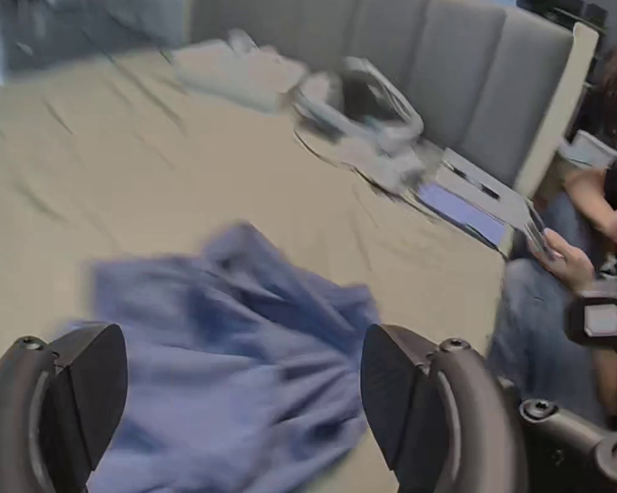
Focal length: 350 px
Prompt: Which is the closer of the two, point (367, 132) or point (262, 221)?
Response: point (262, 221)

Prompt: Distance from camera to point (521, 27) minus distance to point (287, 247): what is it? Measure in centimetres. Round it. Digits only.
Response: 8

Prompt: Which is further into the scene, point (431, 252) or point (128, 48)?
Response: point (128, 48)

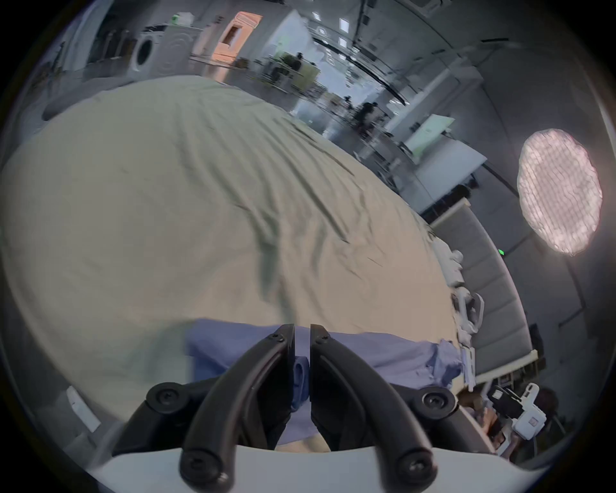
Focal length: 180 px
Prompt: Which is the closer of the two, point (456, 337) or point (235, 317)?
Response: point (235, 317)

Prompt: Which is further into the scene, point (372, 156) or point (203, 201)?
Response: point (372, 156)

